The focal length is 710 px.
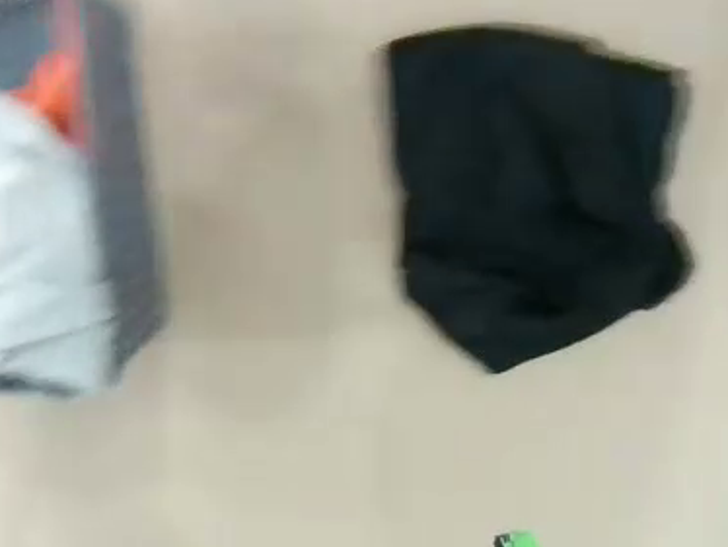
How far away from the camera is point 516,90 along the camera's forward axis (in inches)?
18.26

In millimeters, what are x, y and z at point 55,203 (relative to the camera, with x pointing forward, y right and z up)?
(383, -179, 44)

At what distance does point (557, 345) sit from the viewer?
530mm

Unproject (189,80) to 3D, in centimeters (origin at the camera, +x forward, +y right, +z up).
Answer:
(51.8, -13.1, 15.0)

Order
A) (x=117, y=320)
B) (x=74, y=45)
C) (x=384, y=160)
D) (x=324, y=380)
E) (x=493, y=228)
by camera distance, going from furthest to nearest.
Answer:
(x=324, y=380) > (x=384, y=160) > (x=493, y=228) > (x=117, y=320) > (x=74, y=45)

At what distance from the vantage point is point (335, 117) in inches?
20.37

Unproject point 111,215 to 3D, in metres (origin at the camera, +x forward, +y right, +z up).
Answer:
(0.440, -0.164, 0.040)

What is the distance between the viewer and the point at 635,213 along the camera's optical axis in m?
0.467

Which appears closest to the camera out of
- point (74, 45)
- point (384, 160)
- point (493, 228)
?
point (74, 45)

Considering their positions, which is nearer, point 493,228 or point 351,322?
point 493,228

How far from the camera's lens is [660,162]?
18.11 inches

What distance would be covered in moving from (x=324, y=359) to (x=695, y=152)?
1.106 feet

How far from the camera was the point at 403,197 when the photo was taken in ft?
1.651

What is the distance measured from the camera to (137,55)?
1.689 ft

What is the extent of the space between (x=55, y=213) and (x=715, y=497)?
1.873ft

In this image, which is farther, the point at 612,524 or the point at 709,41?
the point at 612,524

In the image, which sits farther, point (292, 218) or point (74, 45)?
point (292, 218)

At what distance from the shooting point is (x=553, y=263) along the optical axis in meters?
0.480

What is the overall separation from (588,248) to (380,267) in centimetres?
15.7

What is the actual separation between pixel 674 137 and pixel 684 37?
0.097 metres

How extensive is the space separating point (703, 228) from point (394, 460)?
0.314m

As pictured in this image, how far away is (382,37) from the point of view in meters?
0.505

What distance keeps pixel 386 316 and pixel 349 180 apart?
0.354 ft
